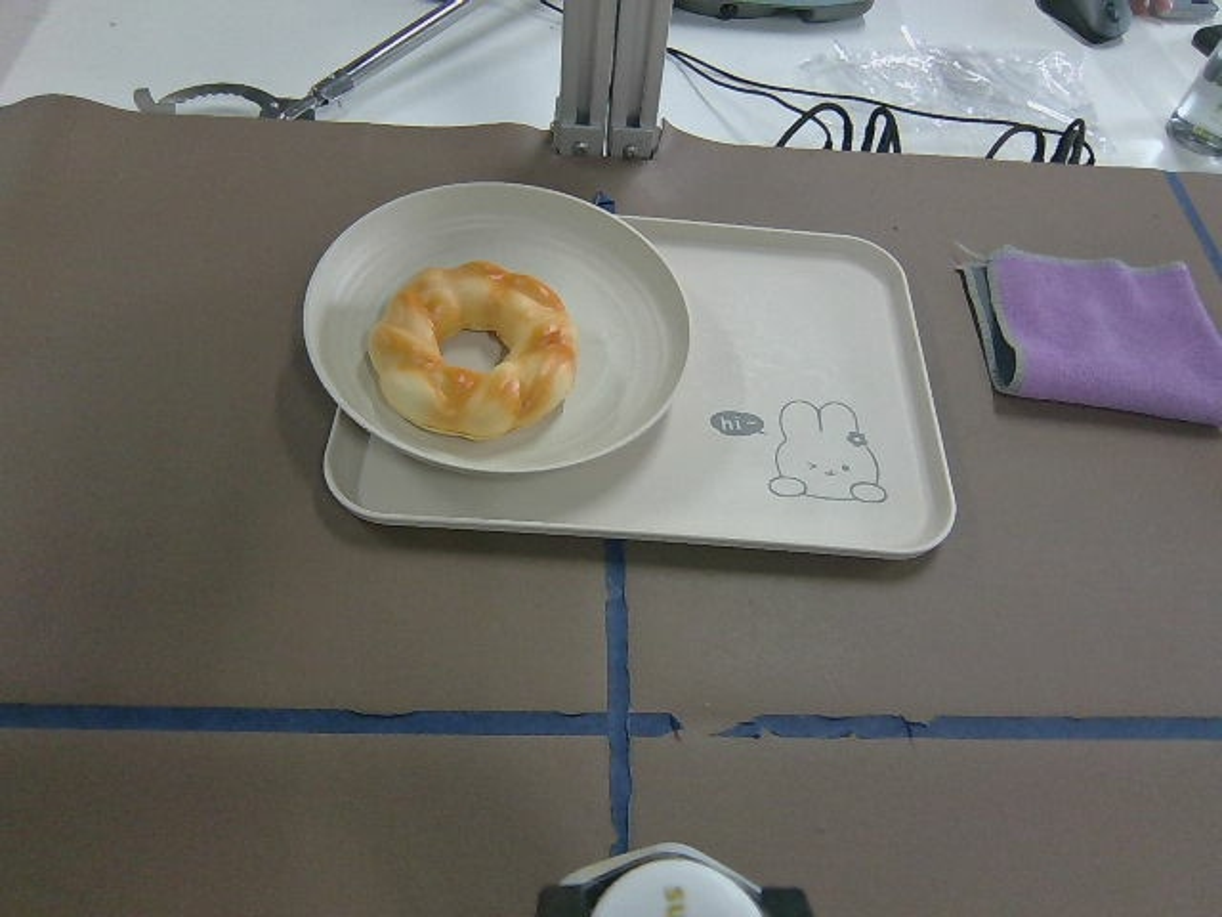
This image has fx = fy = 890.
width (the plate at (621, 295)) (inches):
7.7
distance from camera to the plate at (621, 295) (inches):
19.8
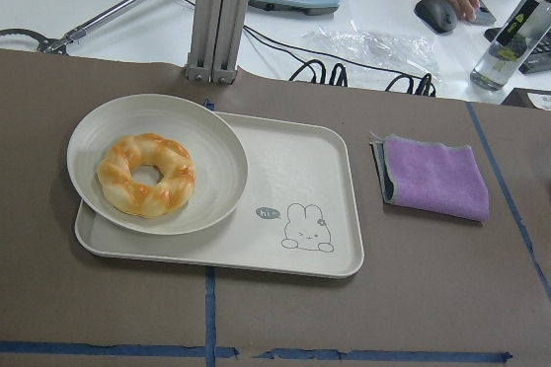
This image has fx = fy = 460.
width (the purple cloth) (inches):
5.3
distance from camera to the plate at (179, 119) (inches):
22.4
